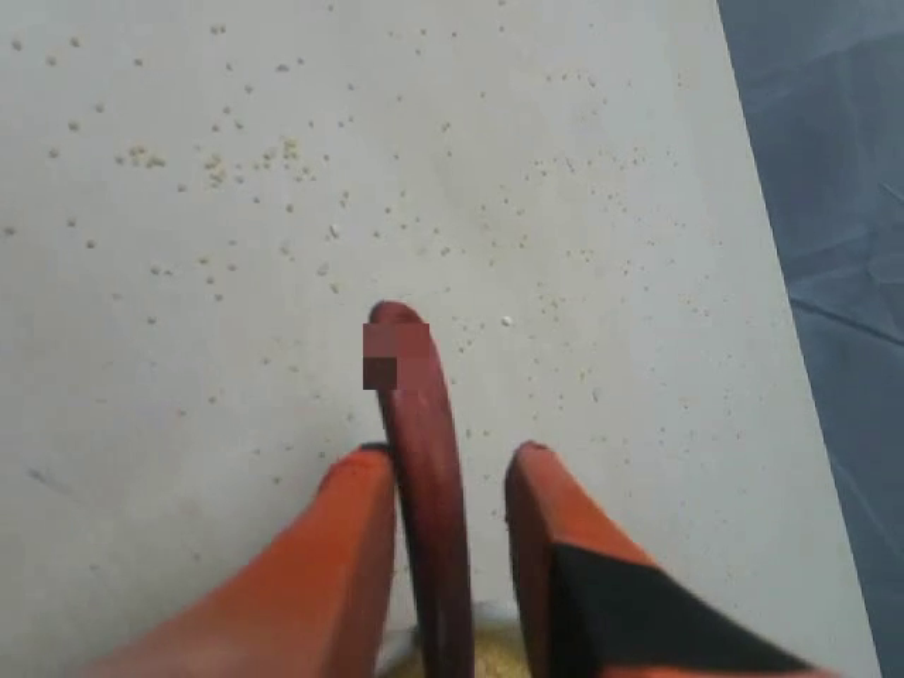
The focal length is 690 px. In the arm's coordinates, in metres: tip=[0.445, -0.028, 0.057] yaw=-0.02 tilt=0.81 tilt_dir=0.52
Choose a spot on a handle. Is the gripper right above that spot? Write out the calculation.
Handle: at (431, 524)
Spot straight below the gripper: (438, 487)
Offset right in the picture ≈ -0.002 m
Offset up in the picture ≈ -0.007 m
Picture right, in the arm's axes = (cos(yaw), sin(yaw)) = (cos(-0.02), sin(-0.02)) = (1.000, -0.020)
Picture up, in the arm's axes = (-sin(yaw), cos(yaw)) = (0.020, 1.000)
Move = offset right × picture right + offset up × picture up = -0.002 × (1.000, -0.020) + (-0.007) × (0.020, 1.000) = (-0.002, -0.007) m
Goal = tip + move = (0.445, -0.028) + (-0.002, -0.007) = (0.443, -0.035) m
Length of the move = √((-0.002)² + (-0.007)²) = 0.007 m
Lined up (within 0.02 m)? 0.007 < 0.02, so yes
